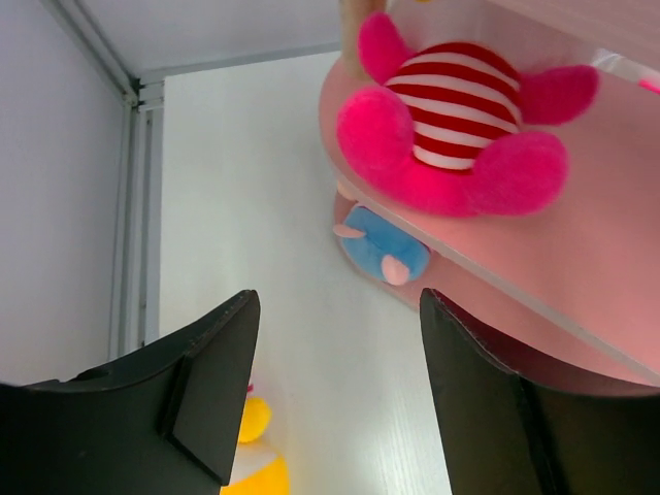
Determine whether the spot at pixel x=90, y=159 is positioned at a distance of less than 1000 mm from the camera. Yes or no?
yes

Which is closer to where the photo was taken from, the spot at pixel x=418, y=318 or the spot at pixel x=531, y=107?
the spot at pixel x=531, y=107

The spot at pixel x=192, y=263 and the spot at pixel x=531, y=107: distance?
about 372 mm

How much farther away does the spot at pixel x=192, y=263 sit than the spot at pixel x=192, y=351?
about 366 mm

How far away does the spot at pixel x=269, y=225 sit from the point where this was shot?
about 466 mm

